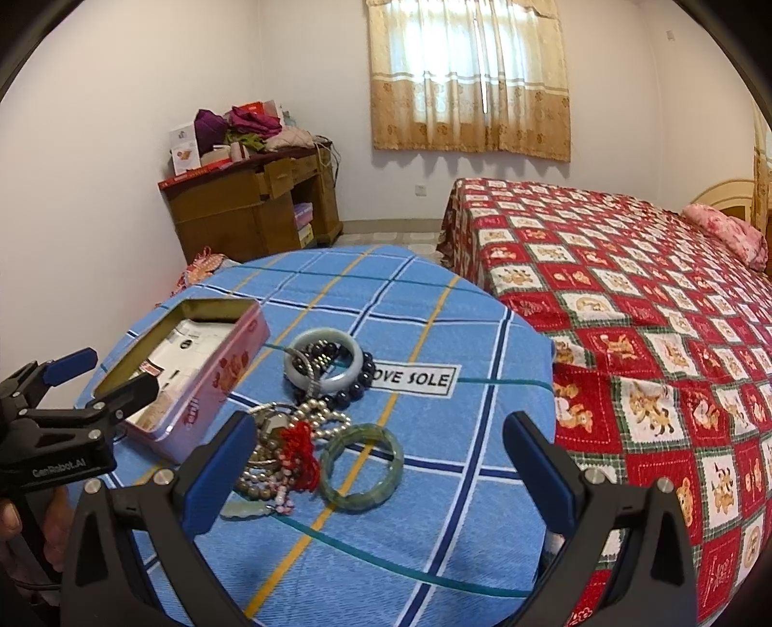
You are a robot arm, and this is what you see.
- Depth to the white label located at 422,379, please.
1: 38 centimetres
2: 25 centimetres
3: 86 centimetres
4: 57 centimetres
- 2
- I need the length of the white label located at 422,379.
1: 7 centimetres
2: 11 centimetres
3: 17 centimetres
- 1
